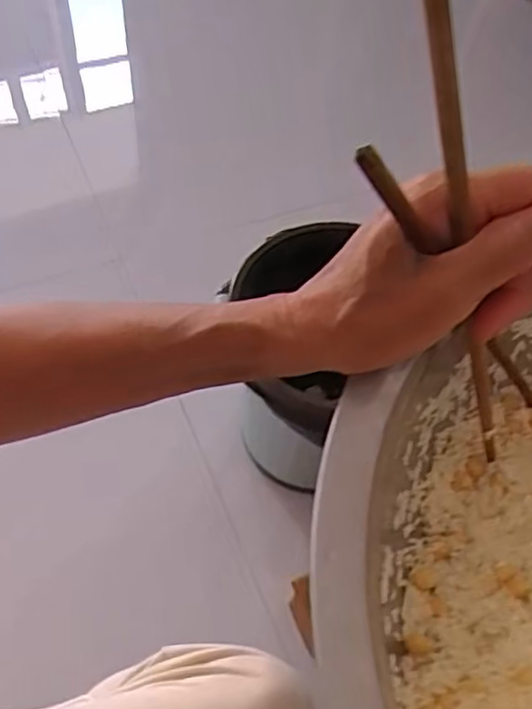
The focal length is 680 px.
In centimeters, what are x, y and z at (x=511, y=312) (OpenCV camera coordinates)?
(9.4, -1.5, 26.8)

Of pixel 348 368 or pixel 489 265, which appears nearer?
pixel 489 265

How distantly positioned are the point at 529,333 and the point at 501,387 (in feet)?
0.102

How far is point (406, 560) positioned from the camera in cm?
32.4

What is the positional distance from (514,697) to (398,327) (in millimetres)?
152

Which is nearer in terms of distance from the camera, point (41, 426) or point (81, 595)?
point (41, 426)

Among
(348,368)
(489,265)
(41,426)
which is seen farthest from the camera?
(41,426)

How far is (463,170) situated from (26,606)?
2.390 ft

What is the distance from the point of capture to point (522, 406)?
365 millimetres

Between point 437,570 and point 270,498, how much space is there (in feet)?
1.694

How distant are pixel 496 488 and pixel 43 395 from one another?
0.222 m

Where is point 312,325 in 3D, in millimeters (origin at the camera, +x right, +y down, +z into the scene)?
(17, -11, 262)

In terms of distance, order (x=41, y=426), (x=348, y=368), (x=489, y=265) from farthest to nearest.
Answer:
(x=41, y=426) → (x=348, y=368) → (x=489, y=265)

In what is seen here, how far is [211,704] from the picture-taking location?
37.2 centimetres

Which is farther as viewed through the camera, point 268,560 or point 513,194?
point 268,560

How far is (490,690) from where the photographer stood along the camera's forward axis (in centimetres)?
26.7

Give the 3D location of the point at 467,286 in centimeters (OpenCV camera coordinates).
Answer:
(7.1, -2.4, 24.7)

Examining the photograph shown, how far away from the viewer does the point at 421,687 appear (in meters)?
0.278

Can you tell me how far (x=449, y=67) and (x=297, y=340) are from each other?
0.347ft

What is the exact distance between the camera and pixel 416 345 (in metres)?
0.257

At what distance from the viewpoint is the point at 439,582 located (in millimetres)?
317

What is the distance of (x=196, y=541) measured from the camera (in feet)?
2.688

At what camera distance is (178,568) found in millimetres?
813
